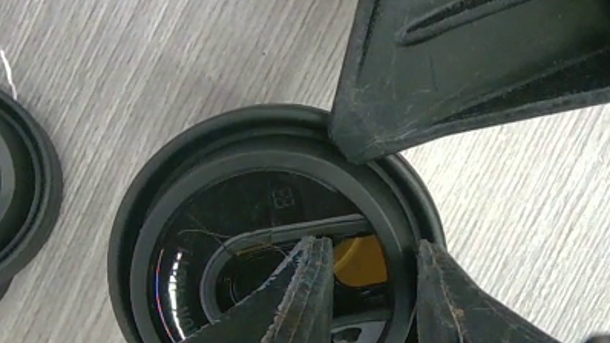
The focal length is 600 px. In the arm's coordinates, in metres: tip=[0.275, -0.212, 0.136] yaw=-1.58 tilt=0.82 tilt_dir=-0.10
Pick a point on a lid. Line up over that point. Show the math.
Lid: pixel (201, 216)
Spot straight below the gripper: (371, 252)
Gap right in the image ≈ -0.042 m
Gap up in the image ≈ 0.009 m
Image right, in the arm's axes = (cos(yaw), sin(yaw)) = (cos(-1.58), sin(-1.58)) = (-0.009, -1.000)
Image up, in the arm's axes = (-sin(yaw), cos(yaw)) = (1.000, -0.009)
Move = gap right × image right + gap up × image up = -0.042 × (-0.009, -1.000) + 0.009 × (1.000, -0.009) = (0.009, 0.042) m
New position = tip + move = (0.275, -0.212) + (0.009, 0.042) = (0.284, -0.170) m
Distance to move = √(0.009² + 0.042²) = 0.043 m
Lined up to begin with (within 0.02 m)? 0.043 ≥ 0.02, so no
